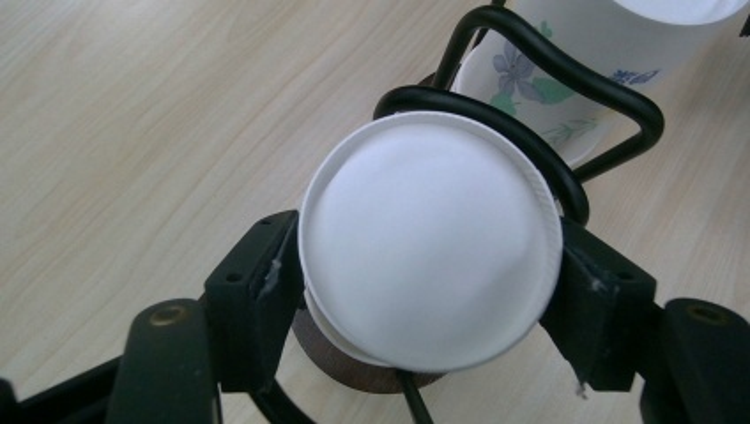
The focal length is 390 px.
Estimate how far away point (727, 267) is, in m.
0.233
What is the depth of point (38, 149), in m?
0.221
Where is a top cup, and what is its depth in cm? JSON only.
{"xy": [430, 219], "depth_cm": 8.0}
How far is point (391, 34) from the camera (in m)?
0.254
